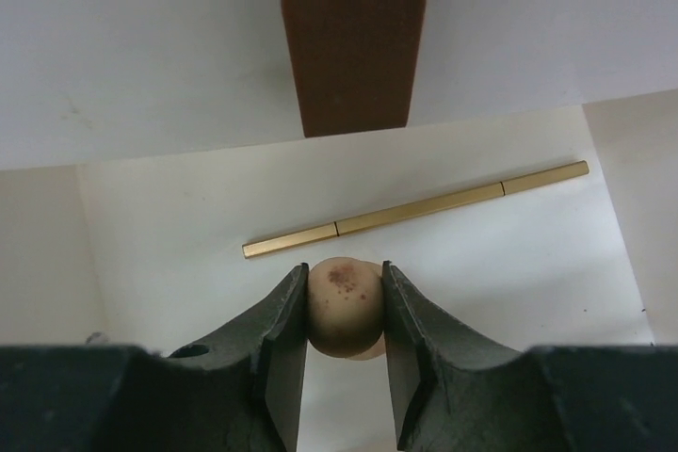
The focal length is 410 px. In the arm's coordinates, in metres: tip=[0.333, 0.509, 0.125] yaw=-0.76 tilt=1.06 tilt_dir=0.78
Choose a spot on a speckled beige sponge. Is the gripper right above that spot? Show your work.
Speckled beige sponge: pixel (344, 315)
Spot straight below the gripper: (345, 273)
Error right in the image ≈ -0.002 m
Error up in the image ≈ -0.014 m
Image right, in the arm's axes = (cos(yaw), sin(yaw)) = (cos(-0.76), sin(-0.76)) = (0.725, -0.689)
Image up, in the arm's axes = (-sin(yaw), cos(yaw)) = (0.689, 0.725)
Move = error right × image right + error up × image up = -0.002 × (0.725, -0.689) + (-0.014) × (0.689, 0.725) = (-0.011, -0.009) m
Target = tip + move = (0.333, 0.509) + (-0.011, -0.009) = (0.322, 0.500) m
Length of the move = √((-0.011)² + (-0.009)²) = 0.014 m
Lined up (within 0.02 m)? 0.014 < 0.02, so yes
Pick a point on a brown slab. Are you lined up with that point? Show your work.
Brown slab: pixel (352, 61)
Spot straight below the gripper: (345, 273)
Error right in the image ≈ -0.004 m
Error up in the image ≈ 0.026 m
Image right, in the arm's axes = (cos(yaw), sin(yaw)) = (cos(-0.76), sin(-0.76)) = (0.725, -0.689)
Image up, in the arm's axes = (-sin(yaw), cos(yaw)) = (0.689, 0.725)
Move = error right × image right + error up × image up = -0.004 × (0.725, -0.689) + 0.026 × (0.689, 0.725) = (0.015, 0.022) m
Target = tip + move = (0.333, 0.509) + (0.015, 0.022) = (0.348, 0.531) m
Length of the move = √(0.015² + 0.022²) = 0.027 m
Lined up (within 0.02 m)? 0.027 ≥ 0.02, so no
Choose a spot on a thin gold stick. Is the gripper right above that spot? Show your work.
Thin gold stick: pixel (414, 210)
Spot straight below the gripper: (345, 273)
Error right in the image ≈ 0.030 m
Error up in the image ≈ 0.028 m
Image right, in the arm's axes = (cos(yaw), sin(yaw)) = (cos(-0.76), sin(-0.76)) = (0.725, -0.689)
Image up, in the arm's axes = (-sin(yaw), cos(yaw)) = (0.689, 0.725)
Move = error right × image right + error up × image up = 0.030 × (0.725, -0.689) + 0.028 × (0.689, 0.725) = (0.041, 0.000) m
Target = tip + move = (0.333, 0.509) + (0.041, 0.000) = (0.374, 0.509) m
Length of the move = √(0.041² + 0.000²) = 0.041 m
Lined up (within 0.02 m)? 0.041 ≥ 0.02, so no
